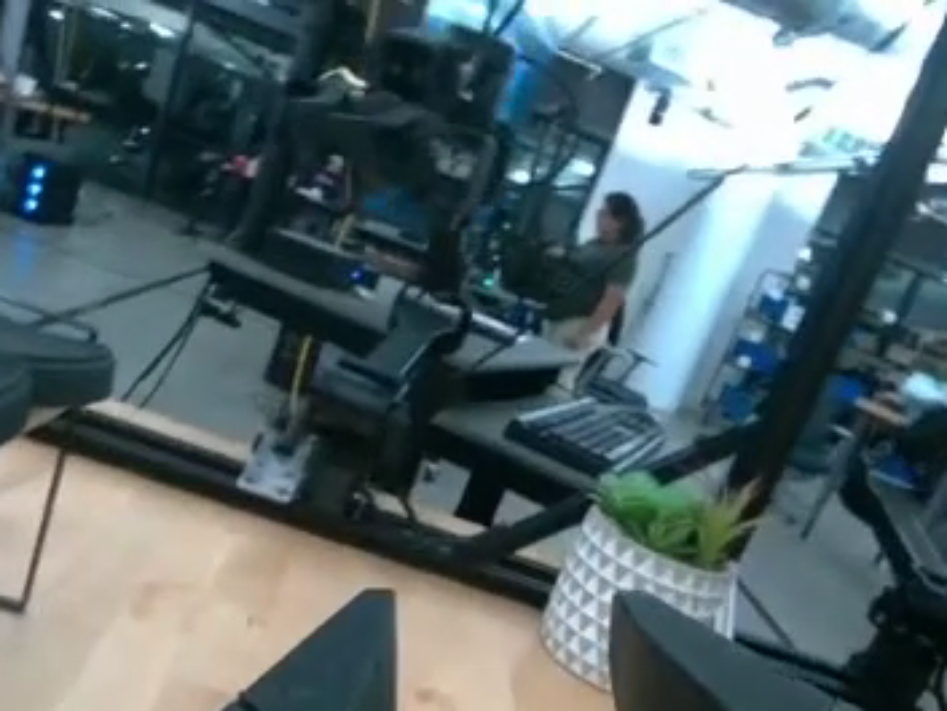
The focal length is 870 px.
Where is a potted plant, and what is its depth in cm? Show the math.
Location: (663, 529)
Edges: (565, 566), (733, 600)
Apparent size = √((733 − 565)² + (600 − 566)²) = 171 px
Physical size ≈ 13.7 cm
Distance from the camera = focal length × physical size ÷ apparent size = 870 × 13.7 ÷ 171 = 69.7 cm
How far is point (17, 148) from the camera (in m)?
4.613
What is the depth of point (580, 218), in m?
4.380
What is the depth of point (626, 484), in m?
0.725
